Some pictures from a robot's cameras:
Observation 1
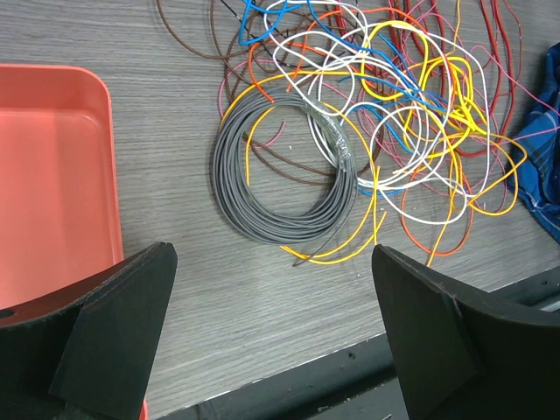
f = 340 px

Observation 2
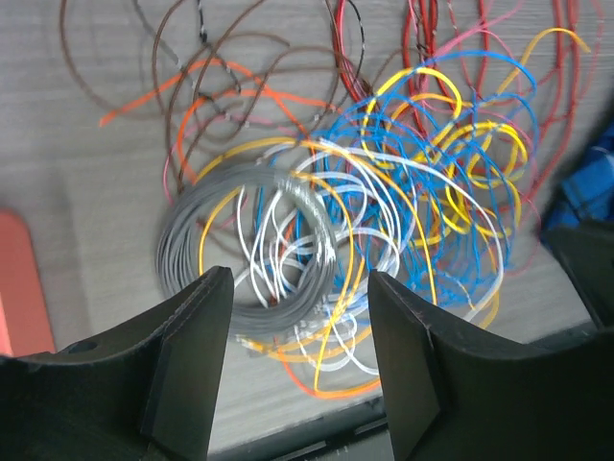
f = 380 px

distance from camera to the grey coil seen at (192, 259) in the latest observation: 24.7 centimetres.
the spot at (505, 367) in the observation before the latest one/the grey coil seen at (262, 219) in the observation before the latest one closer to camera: The spot at (505, 367) in the observation before the latest one.
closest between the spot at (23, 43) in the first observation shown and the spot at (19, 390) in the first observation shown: The spot at (19, 390) in the first observation shown.
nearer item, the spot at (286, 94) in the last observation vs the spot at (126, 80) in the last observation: The spot at (126, 80) in the last observation.
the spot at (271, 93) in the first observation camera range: 26.5 centimetres.
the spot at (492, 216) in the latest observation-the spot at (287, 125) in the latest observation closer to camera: The spot at (287, 125) in the latest observation.
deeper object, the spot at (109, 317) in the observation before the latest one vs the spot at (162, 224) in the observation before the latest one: The spot at (162, 224) in the observation before the latest one.
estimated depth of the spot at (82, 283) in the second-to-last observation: 9.6 centimetres.
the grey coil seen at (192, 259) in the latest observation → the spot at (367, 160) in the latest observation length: 14.1 centimetres.
